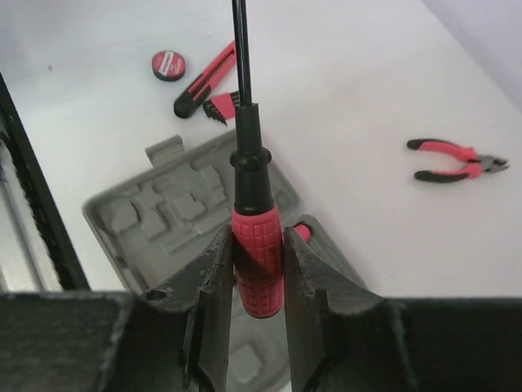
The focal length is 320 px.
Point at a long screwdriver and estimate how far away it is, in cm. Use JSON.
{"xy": [256, 220], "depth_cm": 12.5}
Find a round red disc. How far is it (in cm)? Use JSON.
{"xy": [167, 61], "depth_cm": 41.4}
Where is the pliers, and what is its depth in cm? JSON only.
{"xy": [479, 163], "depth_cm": 45.7}
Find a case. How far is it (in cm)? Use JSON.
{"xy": [152, 222], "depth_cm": 32.8}
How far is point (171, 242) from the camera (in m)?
0.33
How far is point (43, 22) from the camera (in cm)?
41.1
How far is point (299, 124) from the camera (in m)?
0.43
